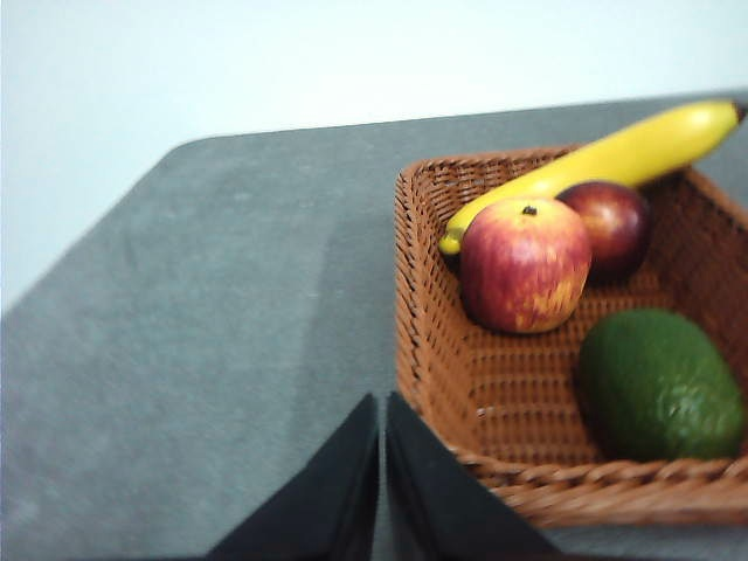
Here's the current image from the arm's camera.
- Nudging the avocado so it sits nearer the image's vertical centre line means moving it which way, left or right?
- Left
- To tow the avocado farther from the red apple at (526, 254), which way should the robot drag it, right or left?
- Right
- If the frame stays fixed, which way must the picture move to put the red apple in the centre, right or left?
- Left
